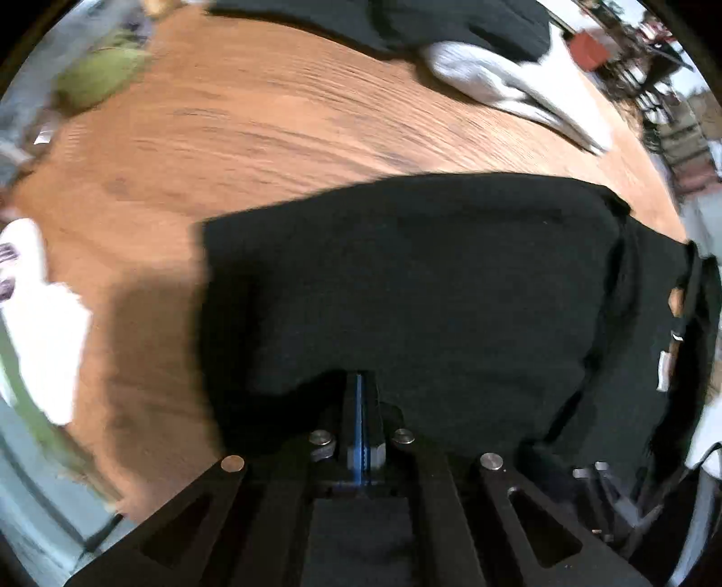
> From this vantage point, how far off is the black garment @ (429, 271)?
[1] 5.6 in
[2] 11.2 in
1
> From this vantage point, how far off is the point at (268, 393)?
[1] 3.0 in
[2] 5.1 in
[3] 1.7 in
2
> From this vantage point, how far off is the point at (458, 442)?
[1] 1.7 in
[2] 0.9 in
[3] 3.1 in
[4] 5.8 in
4
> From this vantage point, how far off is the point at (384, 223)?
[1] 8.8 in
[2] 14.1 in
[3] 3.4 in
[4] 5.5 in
4
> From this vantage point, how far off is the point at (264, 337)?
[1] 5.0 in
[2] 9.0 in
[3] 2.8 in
1
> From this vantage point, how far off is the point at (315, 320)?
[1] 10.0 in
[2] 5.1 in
2
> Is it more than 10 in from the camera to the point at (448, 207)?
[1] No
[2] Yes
1
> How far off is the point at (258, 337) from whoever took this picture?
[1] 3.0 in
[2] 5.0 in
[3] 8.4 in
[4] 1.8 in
2
